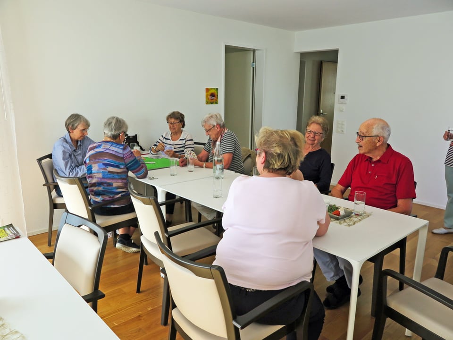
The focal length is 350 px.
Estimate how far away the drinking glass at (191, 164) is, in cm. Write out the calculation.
Edges: (190, 157), (190, 172)
True span: about 14.2 cm
Span in pixels = 172 - 157 = 15 px
Depth = focal length * true span / span in pixels = 350 * 14.2 / 15 = 331.3 cm
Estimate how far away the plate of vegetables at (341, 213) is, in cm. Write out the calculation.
Edges: (327, 206), (352, 213)
True span: about 15.8 cm
Span in pixels = sqrt((352 - 327)^2 + (213 - 206)^2) = 26 px
Depth = focal length * true span / span in pixels = 350 * 15.8 / 26 = 212.7 cm
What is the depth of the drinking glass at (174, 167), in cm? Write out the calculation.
Edges: (174, 157), (173, 175)
True span: about 16.3 cm
Span in pixels = sqrt((174 - 173)^2 + (175 - 157)^2) = 18 px
Depth = focal length * true span / span in pixels = 350 * 16.3 / 18 = 316.9 cm
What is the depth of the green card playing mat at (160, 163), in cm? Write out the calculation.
Edges: (144, 163), (178, 163)
True span: about 34.3 cm
Span in pixels = 178 - 144 = 34 px
Depth = focal length * true span / span in pixels = 350 * 34.3 / 34 = 353.1 cm
